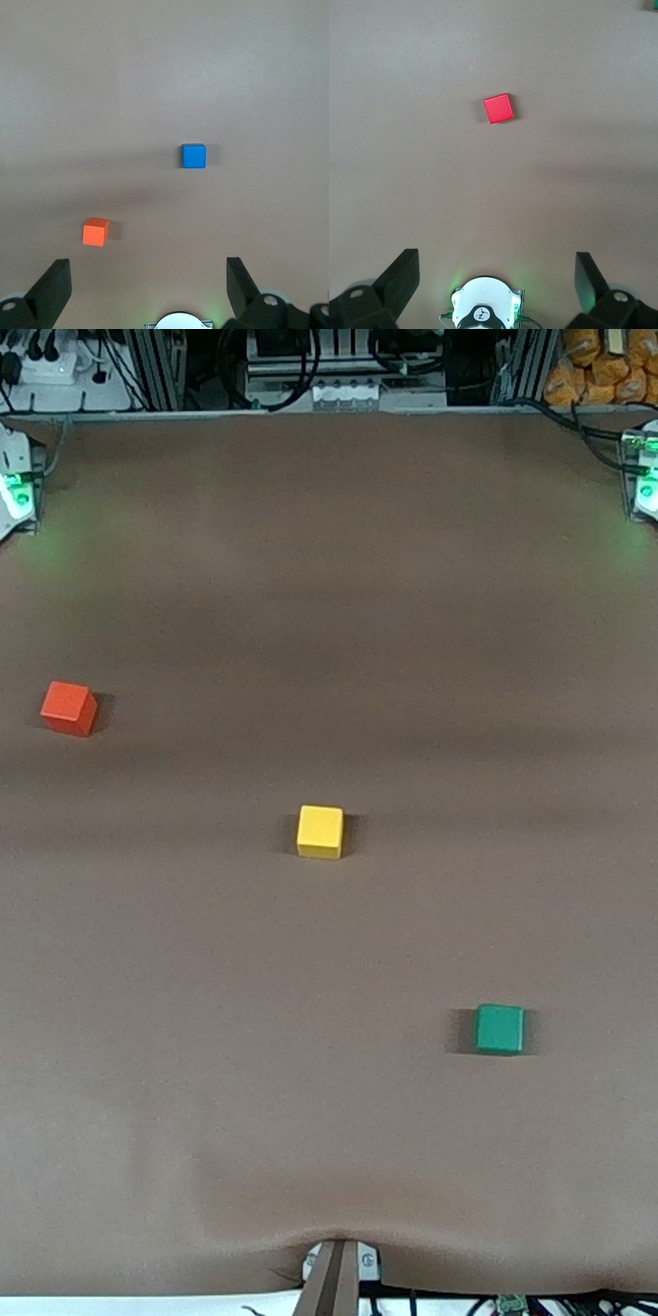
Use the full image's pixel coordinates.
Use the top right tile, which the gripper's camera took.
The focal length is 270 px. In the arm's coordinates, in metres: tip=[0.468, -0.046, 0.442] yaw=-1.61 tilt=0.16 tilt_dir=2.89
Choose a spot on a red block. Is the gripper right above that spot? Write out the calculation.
Red block: pixel (499, 109)
Where the gripper would land: (516, 146)
Offset right in the picture ≈ -0.030 m
Offset up in the picture ≈ 0.085 m
Picture right, in the arm's axes = (cos(yaw), sin(yaw)) = (cos(-1.61), sin(-1.61)) = (-0.039, -0.999)
Picture up, in the arm's axes = (-sin(yaw), cos(yaw)) = (0.999, -0.039)
Move = offset right × picture right + offset up × picture up = -0.030 × (-0.039, -0.999) + 0.085 × (0.999, -0.039) = (0.086, 0.027) m
New position = tip + move = (0.468, -0.046) + (0.086, 0.027) = (0.554, -0.019) m
Length of the move = √(0.086² + 0.027²) = 0.090 m
Lined up (within 0.02 m)? 0.090 ≥ 0.02, so no
